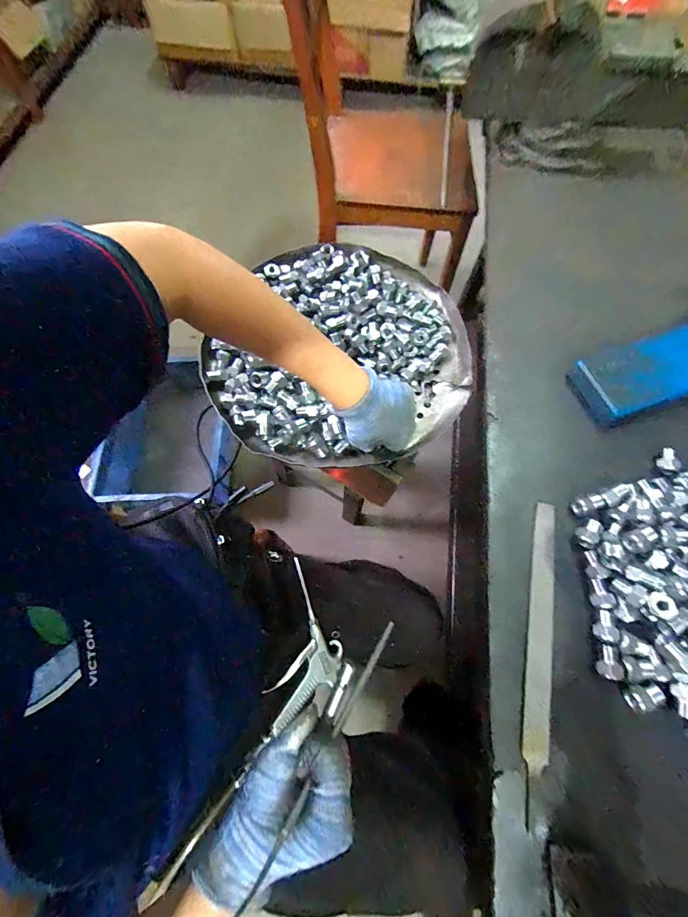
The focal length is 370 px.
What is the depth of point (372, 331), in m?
0.506
